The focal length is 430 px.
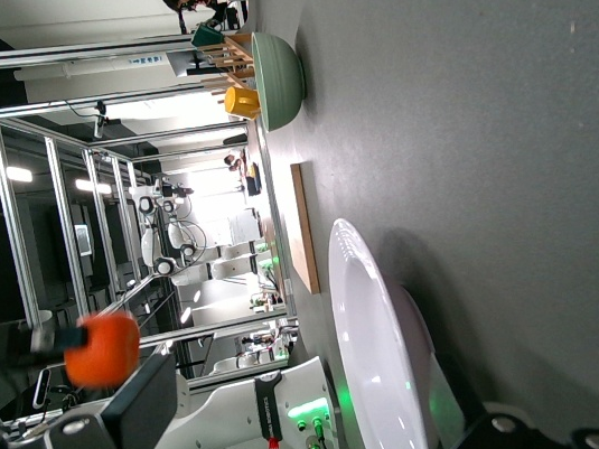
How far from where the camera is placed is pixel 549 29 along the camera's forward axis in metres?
0.13

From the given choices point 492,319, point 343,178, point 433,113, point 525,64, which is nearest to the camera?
point 525,64

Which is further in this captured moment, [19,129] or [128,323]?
[19,129]

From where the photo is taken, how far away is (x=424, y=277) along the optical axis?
26.8 centimetres

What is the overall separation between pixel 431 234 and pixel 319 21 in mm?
281

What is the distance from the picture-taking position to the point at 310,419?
2.678 ft

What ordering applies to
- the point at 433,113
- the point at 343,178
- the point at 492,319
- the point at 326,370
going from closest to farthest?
the point at 492,319 < the point at 433,113 < the point at 343,178 < the point at 326,370

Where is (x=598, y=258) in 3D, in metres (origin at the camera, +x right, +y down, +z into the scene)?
(0.091, 0.010, 0.126)

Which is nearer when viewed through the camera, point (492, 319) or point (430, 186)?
point (492, 319)

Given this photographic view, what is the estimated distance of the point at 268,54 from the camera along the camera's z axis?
0.54m

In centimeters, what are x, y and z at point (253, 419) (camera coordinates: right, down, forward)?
(-8.6, 37.0, 83.5)

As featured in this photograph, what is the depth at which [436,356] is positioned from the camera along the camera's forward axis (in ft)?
0.46

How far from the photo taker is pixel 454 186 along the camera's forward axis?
0.21 metres

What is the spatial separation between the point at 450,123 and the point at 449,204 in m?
0.04

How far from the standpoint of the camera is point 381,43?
0.27m

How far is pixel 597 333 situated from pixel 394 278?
19.7cm

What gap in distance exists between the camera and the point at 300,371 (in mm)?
883

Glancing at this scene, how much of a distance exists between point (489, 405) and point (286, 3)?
0.58 metres

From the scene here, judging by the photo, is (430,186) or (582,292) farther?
(430,186)

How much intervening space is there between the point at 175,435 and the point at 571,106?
0.85 metres

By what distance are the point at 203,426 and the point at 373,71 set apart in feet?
2.45

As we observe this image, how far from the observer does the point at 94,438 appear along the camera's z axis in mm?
106

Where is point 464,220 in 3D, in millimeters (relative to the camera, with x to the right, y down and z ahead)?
(79, -2, 204)
